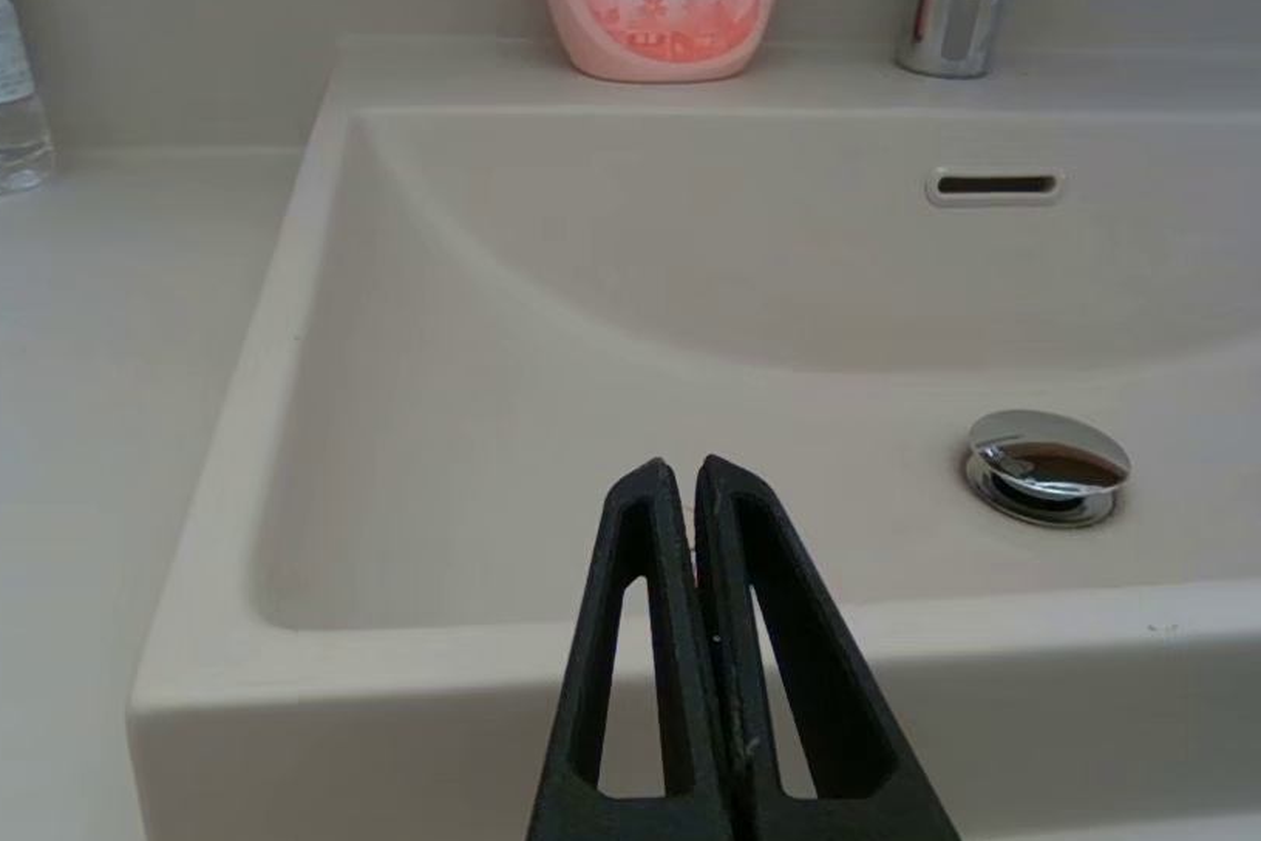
(1) If the basin @ 689,354 were picked up and set down at the chrome drain plug, which way would it have moved across the image: left or right?
Solution: right
(2) Is the width of the chrome drain plug greater than 10 centimetres?
Solution: no
